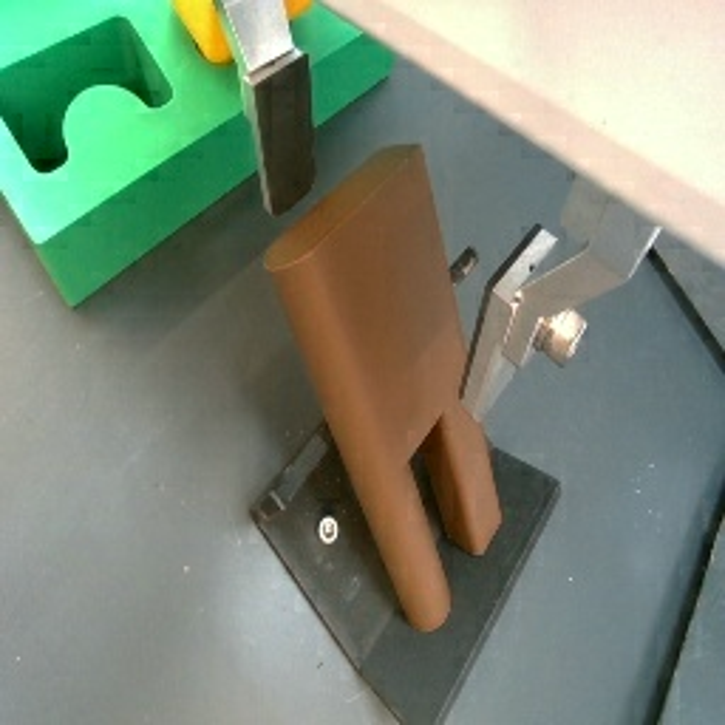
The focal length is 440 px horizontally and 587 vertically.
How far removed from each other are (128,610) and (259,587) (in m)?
0.056

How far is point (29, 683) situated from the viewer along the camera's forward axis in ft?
0.569

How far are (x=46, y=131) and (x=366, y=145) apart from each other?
0.573ft

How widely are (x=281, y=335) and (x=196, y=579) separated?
9.9cm

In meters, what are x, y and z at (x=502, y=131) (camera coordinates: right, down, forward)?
(0.112, -0.131, 0.331)

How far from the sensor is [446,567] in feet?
0.732

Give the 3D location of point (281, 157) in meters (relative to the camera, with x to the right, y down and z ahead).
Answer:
(-0.025, -0.054, 0.154)

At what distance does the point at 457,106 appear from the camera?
32.1cm

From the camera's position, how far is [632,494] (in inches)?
11.58

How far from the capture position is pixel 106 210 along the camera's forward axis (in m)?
0.181

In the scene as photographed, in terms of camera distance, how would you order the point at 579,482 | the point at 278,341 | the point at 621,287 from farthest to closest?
1. the point at 621,287
2. the point at 579,482
3. the point at 278,341

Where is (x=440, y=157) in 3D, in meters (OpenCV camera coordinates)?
(0.060, -0.107, 0.305)

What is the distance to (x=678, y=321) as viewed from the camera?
34.8 cm

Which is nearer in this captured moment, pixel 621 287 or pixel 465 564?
pixel 465 564

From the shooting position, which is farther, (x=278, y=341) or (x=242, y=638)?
(x=278, y=341)

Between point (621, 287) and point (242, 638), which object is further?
point (621, 287)

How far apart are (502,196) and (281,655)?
0.860 ft

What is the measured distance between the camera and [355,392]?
148mm

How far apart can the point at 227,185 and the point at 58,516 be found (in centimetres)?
14.5

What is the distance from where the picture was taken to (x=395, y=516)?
174 millimetres

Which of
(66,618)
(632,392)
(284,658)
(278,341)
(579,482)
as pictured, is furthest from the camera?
(632,392)

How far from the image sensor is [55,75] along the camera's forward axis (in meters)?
0.192

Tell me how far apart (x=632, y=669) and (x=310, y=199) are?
0.943ft
